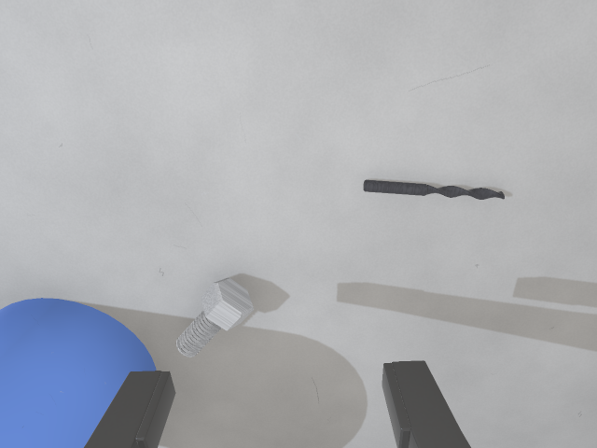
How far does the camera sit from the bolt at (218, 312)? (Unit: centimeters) approximately 15.5 centimeters
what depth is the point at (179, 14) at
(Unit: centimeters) approximately 12.7 centimeters
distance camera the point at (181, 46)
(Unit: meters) approximately 0.131 meters
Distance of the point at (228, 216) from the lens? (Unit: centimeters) approximately 15.8 centimeters
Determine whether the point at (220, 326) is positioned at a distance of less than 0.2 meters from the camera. yep
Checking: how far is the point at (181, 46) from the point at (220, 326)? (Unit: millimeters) approximately 108 millimeters
